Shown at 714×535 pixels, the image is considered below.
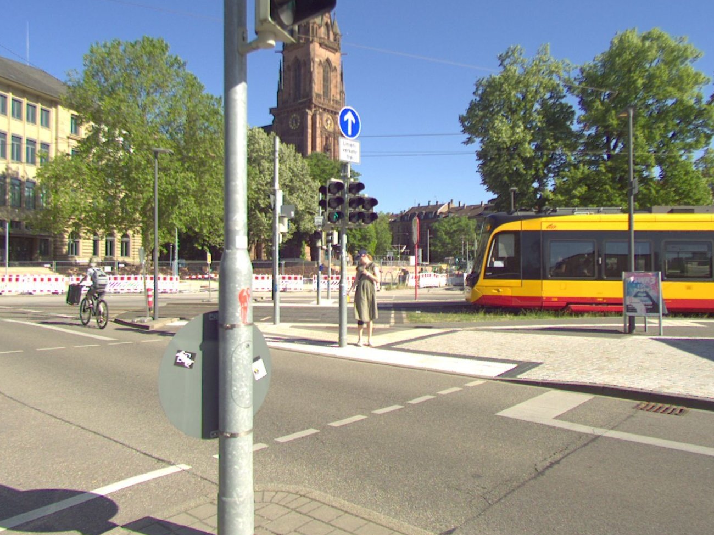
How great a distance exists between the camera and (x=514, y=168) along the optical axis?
152ft

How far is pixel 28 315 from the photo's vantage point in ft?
59.9

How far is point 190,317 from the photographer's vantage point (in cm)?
1756

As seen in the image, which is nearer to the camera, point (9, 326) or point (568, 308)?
point (9, 326)

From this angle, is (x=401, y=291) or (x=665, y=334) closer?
(x=665, y=334)

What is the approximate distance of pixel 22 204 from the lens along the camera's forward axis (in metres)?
54.8

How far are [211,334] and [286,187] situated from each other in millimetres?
46024

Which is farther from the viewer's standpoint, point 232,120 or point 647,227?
point 647,227

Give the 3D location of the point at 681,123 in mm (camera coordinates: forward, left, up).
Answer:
(44077, -25436, 10964)

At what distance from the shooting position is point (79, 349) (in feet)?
33.0

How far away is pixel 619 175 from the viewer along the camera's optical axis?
44042 mm

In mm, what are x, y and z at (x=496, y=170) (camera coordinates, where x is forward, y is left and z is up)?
(46848, -11729, 7960)

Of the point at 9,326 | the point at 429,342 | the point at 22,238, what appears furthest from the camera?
the point at 22,238

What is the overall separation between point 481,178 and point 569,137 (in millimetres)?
9429

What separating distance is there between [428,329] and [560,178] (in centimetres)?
3468

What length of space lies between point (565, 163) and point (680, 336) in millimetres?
37748

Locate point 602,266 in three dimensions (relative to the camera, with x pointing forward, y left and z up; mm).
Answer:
(17914, -7822, 40)

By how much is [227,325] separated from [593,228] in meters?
11.9

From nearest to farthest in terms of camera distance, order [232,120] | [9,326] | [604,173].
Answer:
[232,120], [9,326], [604,173]

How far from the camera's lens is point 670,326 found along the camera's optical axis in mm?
12815

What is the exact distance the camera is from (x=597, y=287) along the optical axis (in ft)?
58.6

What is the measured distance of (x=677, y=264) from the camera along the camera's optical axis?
65.2 ft

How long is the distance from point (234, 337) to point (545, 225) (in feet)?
35.9
